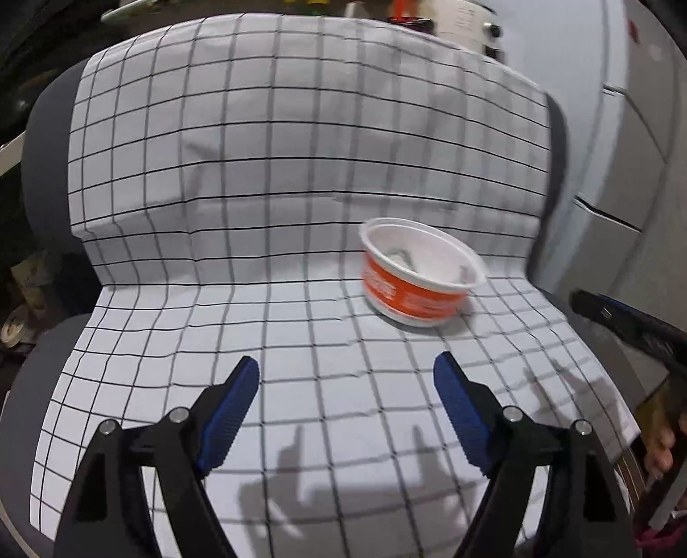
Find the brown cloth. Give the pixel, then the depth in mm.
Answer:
can't see any brown cloth
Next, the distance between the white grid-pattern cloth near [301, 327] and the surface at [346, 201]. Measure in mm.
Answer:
153
